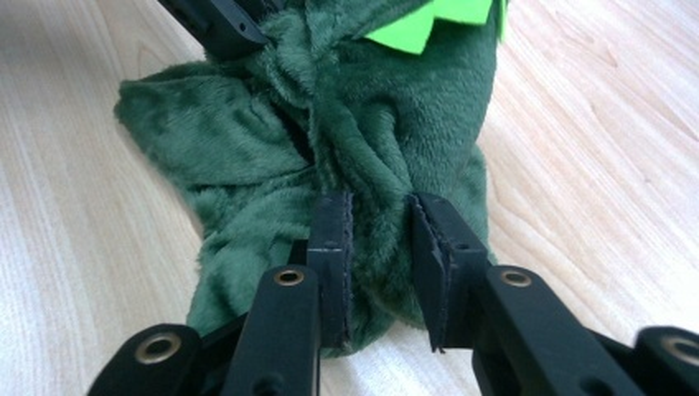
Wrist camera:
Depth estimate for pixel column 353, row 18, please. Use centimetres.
13 centimetres
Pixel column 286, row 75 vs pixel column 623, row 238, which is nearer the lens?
pixel column 286, row 75
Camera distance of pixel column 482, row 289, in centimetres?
7 centimetres
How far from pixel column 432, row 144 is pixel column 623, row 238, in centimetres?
16 centimetres
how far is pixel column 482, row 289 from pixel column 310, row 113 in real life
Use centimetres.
9 centimetres
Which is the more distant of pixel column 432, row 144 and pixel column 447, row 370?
pixel column 447, row 370
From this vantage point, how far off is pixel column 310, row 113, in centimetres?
14 centimetres
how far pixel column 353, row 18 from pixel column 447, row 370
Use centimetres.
14 centimetres
